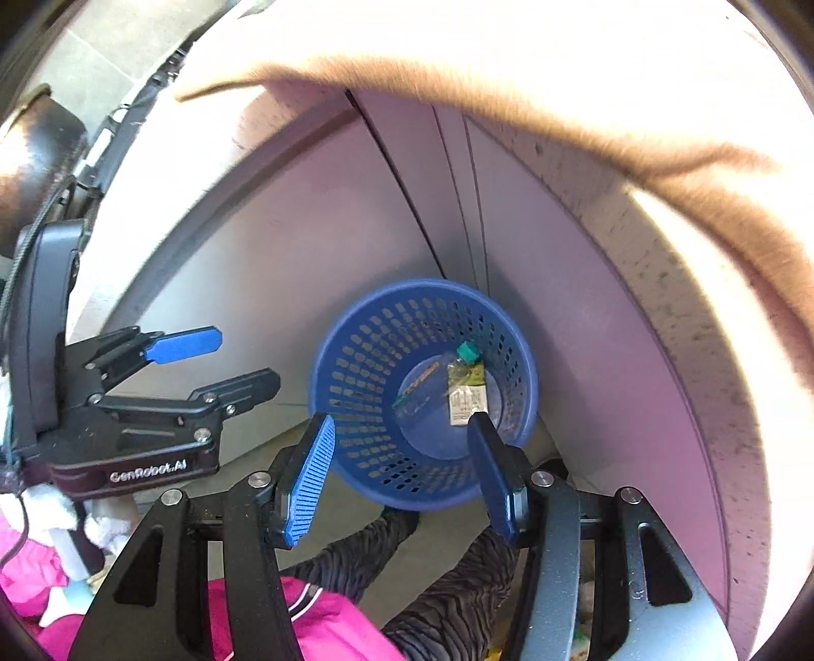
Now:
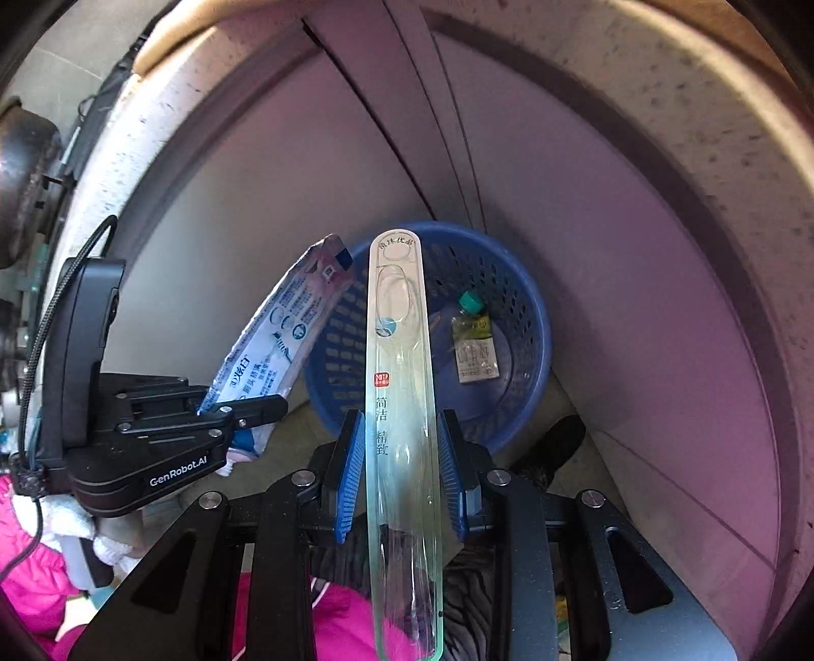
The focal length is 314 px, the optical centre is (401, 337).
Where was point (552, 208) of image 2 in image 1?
[552, 287]
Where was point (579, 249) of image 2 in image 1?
[571, 325]
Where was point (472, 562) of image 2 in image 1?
[450, 587]
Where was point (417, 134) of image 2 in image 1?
[434, 196]
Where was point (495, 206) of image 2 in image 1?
[499, 268]
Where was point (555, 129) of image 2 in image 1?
[564, 231]
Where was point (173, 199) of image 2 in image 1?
[204, 240]
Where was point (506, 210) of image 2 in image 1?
[509, 274]
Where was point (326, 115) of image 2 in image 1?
[355, 176]
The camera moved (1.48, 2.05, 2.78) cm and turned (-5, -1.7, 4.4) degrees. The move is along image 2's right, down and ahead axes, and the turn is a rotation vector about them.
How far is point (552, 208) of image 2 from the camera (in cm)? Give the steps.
Match in image 1: (552, 287)
Lens distortion: too large to triangulate
Depth by eye ≈ 17.6 cm
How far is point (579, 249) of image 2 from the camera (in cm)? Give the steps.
Match in image 1: (571, 325)
Lens distortion: too large to triangulate
Depth by eye ≈ 17.9 cm
